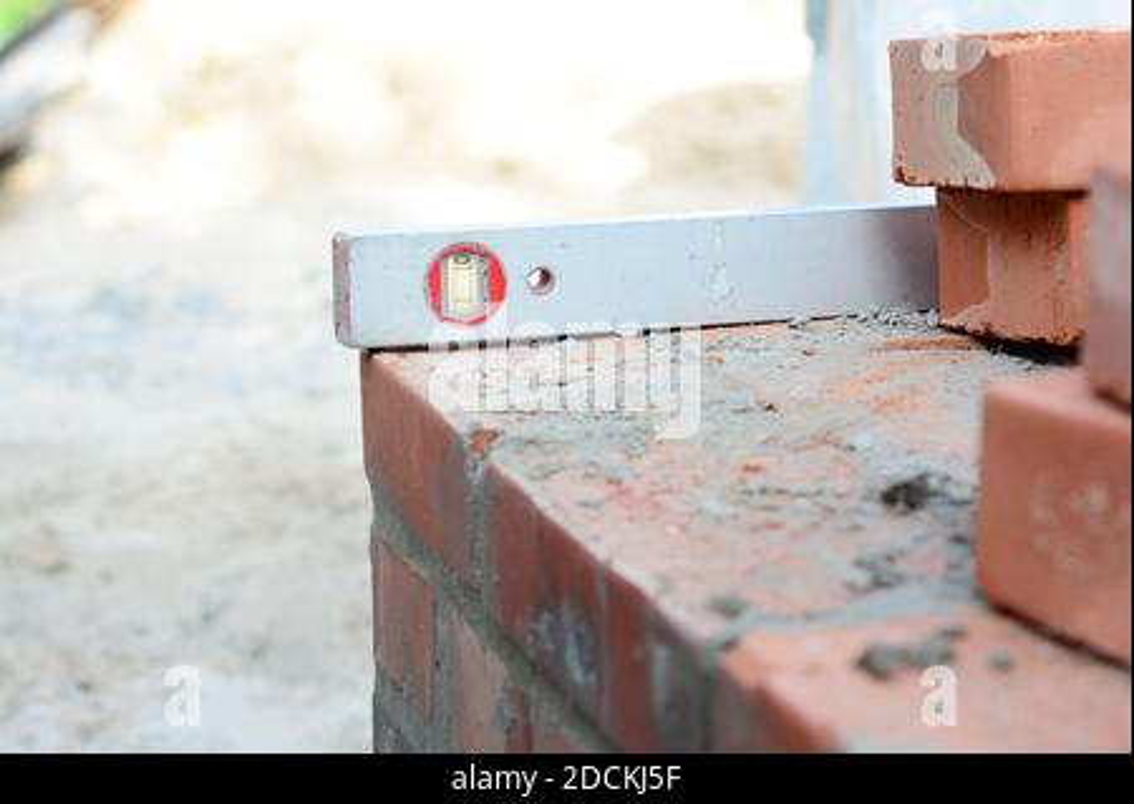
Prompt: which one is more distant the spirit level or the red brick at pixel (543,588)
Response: spirit level

